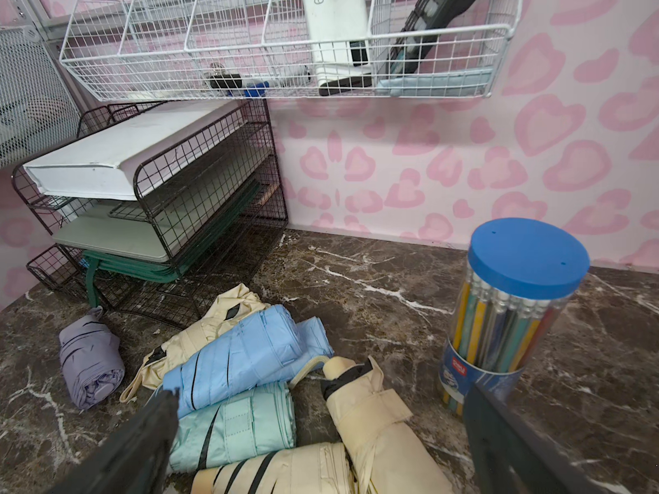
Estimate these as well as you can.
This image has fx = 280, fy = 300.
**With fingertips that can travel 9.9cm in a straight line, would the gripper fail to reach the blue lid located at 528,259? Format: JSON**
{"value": true}

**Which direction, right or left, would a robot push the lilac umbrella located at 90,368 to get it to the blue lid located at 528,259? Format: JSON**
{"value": "right"}

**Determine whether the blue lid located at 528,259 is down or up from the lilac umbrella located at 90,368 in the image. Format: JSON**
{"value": "up"}

